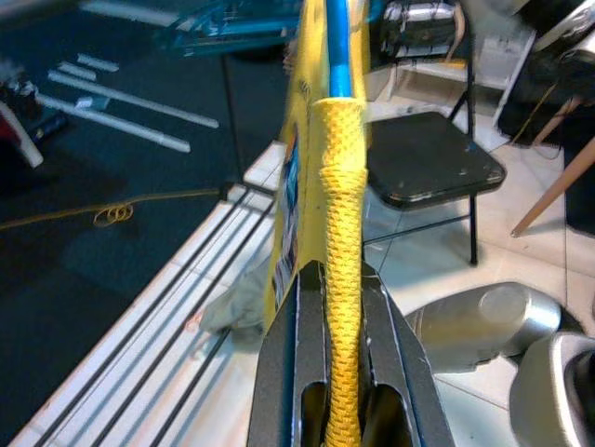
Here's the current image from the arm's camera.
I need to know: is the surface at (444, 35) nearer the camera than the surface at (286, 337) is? no
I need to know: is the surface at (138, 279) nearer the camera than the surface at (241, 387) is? no
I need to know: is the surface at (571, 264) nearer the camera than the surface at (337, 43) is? no
